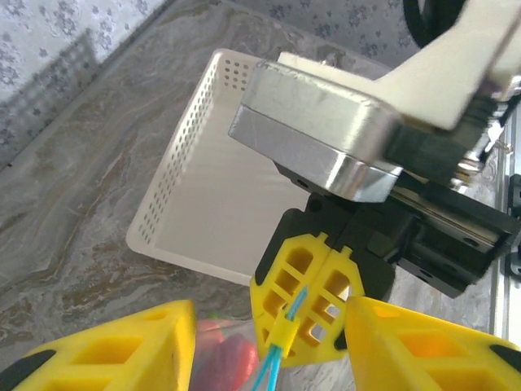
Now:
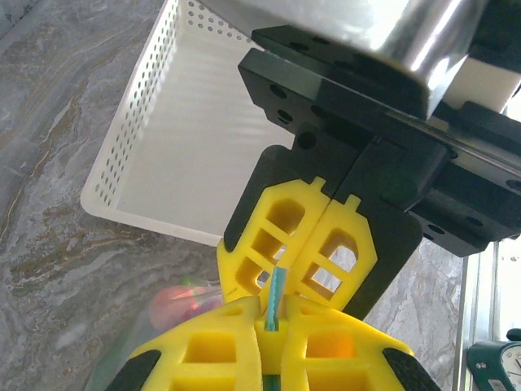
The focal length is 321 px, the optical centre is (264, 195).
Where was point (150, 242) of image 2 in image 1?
[182, 278]
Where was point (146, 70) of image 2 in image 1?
[186, 126]
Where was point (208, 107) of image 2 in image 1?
[239, 157]
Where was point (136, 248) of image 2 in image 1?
[169, 283]
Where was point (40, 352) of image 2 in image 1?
hidden
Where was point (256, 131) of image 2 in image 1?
[282, 178]
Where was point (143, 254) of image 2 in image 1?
[175, 289]
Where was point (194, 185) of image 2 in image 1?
[223, 227]
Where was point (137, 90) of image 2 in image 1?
[179, 143]
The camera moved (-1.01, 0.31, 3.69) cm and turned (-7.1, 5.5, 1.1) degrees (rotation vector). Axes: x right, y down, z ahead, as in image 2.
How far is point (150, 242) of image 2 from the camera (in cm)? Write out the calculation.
Same point in image 1: (182, 278)
Lens distortion: small
Without the rotation = (182, 278) rotated by (7.1, -5.5, -1.1) degrees = (152, 240)
Shift in x = 152 - 150 = 2 px, too small to triangulate
Depth ~ 37.8 cm
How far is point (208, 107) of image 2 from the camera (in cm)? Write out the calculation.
Same point in image 1: (239, 157)
Lens distortion: small
Without the rotation = (239, 157) rotated by (7.1, -5.5, -1.1) degrees = (206, 116)
Shift in y = 116 - 107 = 9 px, too small to triangulate
Depth ~ 45.5 cm
